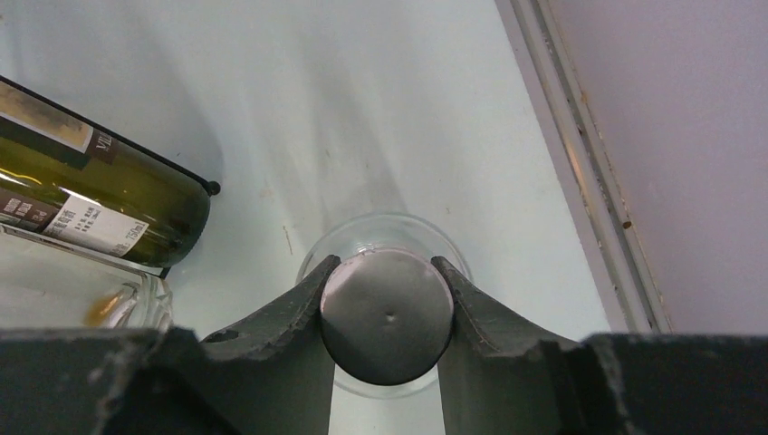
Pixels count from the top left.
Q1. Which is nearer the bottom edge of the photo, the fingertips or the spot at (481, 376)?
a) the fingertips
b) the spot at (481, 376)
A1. b) the spot at (481, 376)

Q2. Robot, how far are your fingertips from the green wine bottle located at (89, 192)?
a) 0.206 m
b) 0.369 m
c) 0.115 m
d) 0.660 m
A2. a) 0.206 m

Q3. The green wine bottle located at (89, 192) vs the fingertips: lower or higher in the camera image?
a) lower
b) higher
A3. b) higher

